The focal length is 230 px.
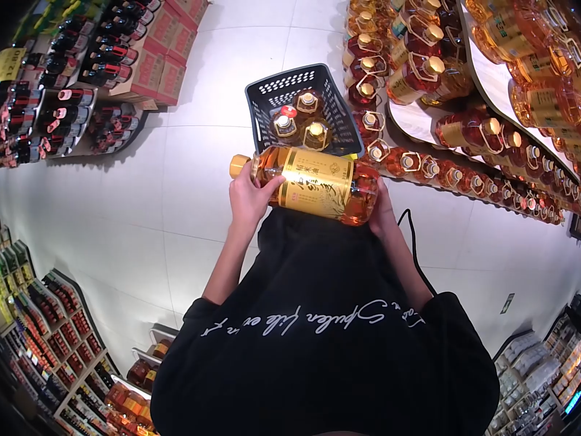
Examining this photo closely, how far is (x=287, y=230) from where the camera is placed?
50.8 centimetres

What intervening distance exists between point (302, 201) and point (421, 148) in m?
1.119

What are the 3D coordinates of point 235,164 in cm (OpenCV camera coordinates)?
(-13.0, -12.4, 50.6)

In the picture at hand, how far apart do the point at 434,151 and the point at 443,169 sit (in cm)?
12.0

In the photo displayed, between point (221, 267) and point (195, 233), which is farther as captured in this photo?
point (195, 233)

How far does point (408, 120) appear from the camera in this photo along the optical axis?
2.640 ft

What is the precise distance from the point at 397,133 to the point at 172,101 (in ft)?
5.114

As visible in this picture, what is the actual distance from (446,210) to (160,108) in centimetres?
226.0

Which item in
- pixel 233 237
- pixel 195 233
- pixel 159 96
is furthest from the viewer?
pixel 195 233

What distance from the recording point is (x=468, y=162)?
112.4 centimetres

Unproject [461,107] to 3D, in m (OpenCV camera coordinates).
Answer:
(0.809, -0.538, 0.745)

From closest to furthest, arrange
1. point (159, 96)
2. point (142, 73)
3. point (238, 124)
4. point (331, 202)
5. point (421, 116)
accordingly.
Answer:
point (331, 202) → point (421, 116) → point (142, 73) → point (159, 96) → point (238, 124)

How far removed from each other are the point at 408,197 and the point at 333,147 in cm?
61.6

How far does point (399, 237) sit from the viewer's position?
0.459 metres

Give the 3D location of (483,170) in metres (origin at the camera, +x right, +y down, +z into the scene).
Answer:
(1.371, -0.351, 1.133)

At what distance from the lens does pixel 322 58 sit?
121.4cm

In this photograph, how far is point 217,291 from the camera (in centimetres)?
40.5

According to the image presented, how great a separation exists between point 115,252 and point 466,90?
2669 millimetres

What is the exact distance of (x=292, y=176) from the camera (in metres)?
0.451

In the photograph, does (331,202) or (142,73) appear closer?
(331,202)

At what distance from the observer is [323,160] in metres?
0.456

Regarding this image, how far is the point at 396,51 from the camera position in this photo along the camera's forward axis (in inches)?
25.14

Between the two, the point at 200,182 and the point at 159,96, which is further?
the point at 200,182
